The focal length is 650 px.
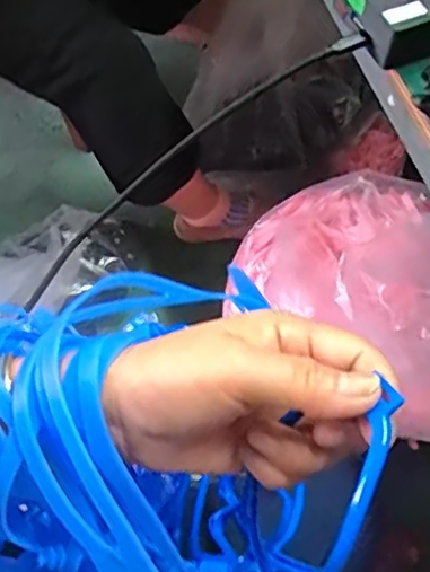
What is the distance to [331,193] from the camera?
970 millimetres

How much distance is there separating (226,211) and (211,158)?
13.1 cm

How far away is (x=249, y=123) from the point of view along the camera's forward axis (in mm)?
1191

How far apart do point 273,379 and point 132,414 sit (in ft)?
0.196

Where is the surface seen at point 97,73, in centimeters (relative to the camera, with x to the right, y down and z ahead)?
(-16.3, -29.3, 89.8)

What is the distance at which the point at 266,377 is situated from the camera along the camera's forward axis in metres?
0.241

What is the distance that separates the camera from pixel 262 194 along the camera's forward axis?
120.5 centimetres

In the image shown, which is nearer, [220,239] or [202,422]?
[202,422]

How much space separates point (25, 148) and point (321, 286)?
74.1 cm

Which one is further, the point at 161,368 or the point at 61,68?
the point at 61,68

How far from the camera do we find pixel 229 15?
1.154m

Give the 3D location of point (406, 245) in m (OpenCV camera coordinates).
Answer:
(0.241, -0.051, 0.838)

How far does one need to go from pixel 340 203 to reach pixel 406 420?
0.335m

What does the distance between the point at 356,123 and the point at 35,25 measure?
62.3 centimetres

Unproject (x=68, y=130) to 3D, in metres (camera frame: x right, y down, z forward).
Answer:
(-0.306, -0.324, 1.346)

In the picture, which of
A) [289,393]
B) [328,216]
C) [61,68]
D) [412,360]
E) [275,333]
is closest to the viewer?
[289,393]

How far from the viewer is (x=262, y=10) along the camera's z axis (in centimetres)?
114.5

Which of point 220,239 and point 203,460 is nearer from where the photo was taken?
point 203,460

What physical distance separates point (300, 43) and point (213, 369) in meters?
1.035

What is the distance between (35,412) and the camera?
272mm

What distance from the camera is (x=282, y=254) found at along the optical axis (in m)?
0.941

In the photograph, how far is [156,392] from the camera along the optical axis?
252 millimetres

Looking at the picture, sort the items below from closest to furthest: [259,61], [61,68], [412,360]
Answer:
[412,360], [61,68], [259,61]
